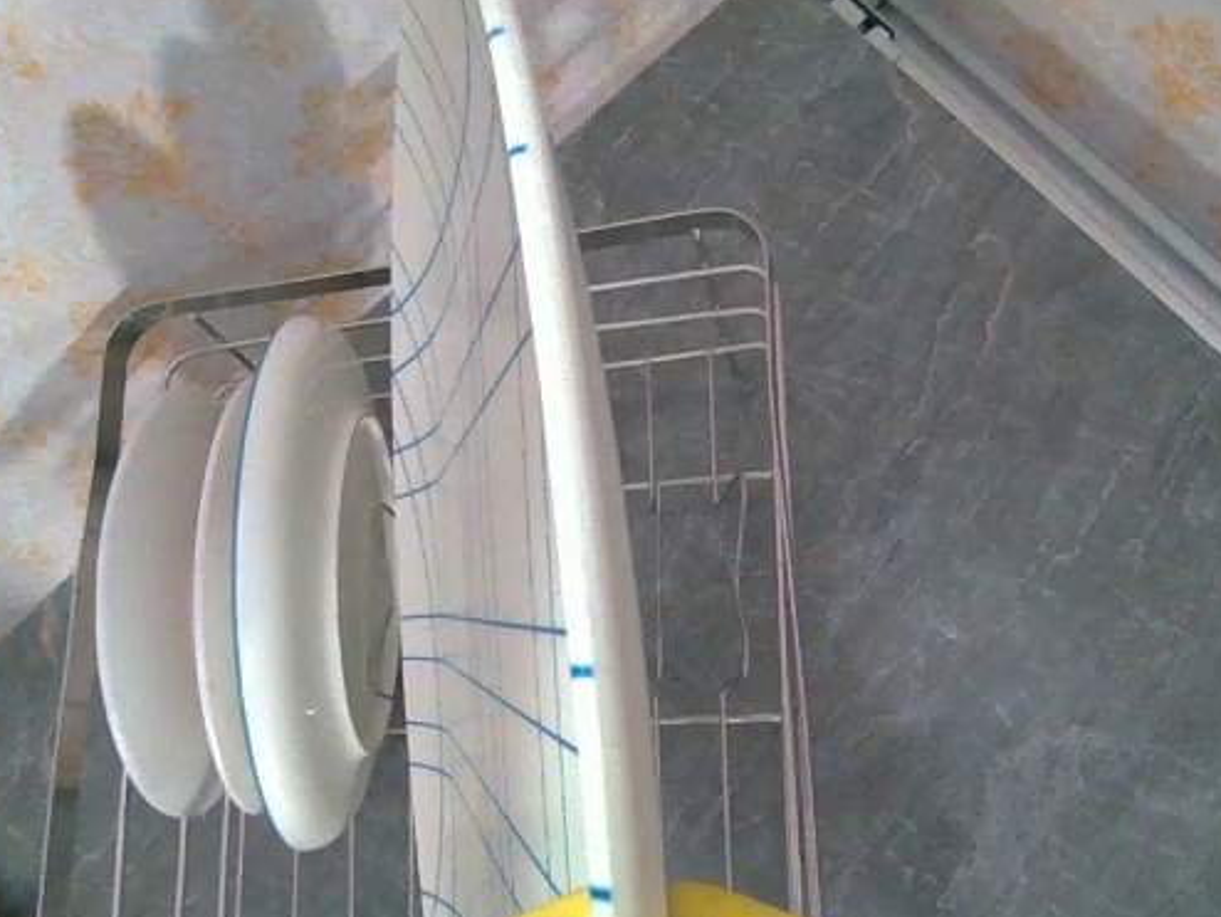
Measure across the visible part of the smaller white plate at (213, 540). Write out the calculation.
Physical size: about 12.8 cm
Edge pixels: (222, 421), (228, 792)
Size in pixels = sqrt((228 - 222)^2 + (792 - 421)^2) = 371 px
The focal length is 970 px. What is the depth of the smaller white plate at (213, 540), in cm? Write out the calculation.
Depth = focal length * physical size / size in pixels = 970 * 12.8 / 371 = 33.5 cm
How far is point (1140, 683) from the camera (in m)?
0.40
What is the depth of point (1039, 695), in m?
0.41
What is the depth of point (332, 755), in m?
0.33
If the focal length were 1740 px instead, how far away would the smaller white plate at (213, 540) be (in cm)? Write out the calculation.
Depth = focal length * physical size / size in pixels = 1740 * 12.8 / 371 = 60.0 cm
